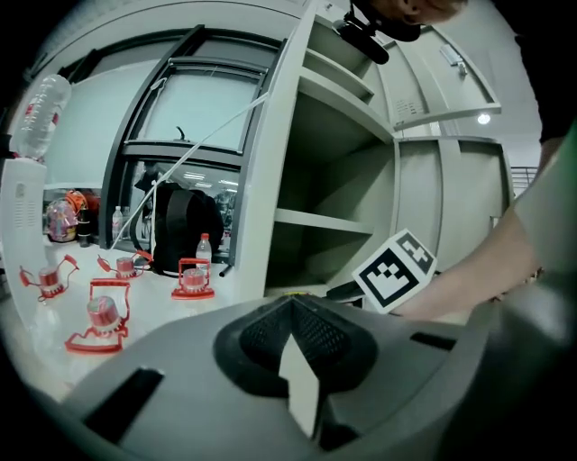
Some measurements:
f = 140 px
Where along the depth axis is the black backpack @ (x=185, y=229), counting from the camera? Close to 16.8 in.
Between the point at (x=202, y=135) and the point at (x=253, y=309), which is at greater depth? The more distant is the point at (x=202, y=135).
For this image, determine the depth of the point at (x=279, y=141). Somewhere near 5.6 in.
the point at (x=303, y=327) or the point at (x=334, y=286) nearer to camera The point at (x=303, y=327) is closer to the camera.
